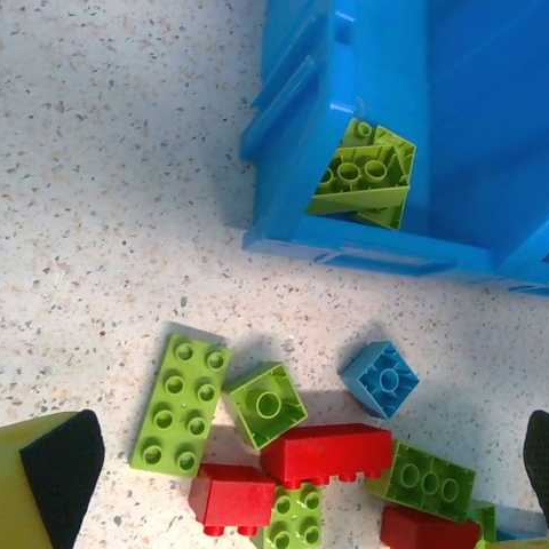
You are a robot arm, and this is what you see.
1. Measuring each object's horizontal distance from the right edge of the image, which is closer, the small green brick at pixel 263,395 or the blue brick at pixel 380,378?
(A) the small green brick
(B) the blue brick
(B)
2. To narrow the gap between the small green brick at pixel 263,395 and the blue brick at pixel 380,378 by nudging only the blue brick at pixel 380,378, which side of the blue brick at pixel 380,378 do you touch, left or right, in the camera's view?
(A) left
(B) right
(B)
